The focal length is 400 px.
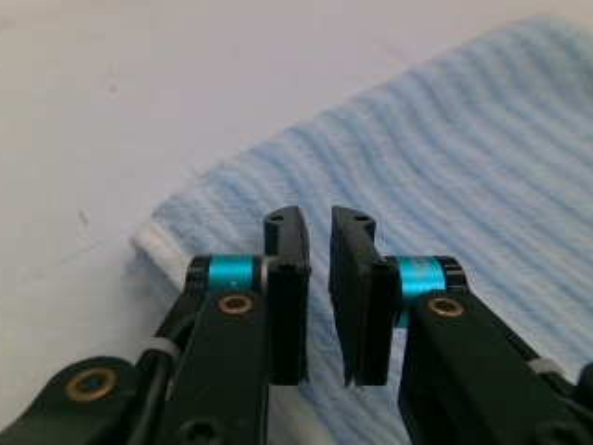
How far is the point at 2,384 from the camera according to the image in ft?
0.321

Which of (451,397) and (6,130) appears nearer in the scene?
(451,397)

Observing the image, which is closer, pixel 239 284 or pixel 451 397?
pixel 451 397

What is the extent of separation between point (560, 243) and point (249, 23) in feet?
0.610

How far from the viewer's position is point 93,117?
0.158m

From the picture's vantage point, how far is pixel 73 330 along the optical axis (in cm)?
10.9

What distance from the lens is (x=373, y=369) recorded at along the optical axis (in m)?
0.081

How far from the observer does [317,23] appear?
23.5 cm

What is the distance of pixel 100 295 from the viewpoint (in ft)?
0.381

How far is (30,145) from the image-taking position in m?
0.145

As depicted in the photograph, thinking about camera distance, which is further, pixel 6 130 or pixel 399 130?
pixel 399 130

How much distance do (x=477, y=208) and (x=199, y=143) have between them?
0.115 meters

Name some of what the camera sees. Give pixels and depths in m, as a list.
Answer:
- towel [456,212]: 0.162 m

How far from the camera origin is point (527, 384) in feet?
0.178

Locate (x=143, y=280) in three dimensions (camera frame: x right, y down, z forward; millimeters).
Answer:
(-46, 18, 119)

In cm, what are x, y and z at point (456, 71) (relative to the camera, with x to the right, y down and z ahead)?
(7.8, -7.4, 20.0)

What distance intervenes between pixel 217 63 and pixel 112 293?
0.414ft

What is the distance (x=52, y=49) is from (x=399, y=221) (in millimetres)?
174
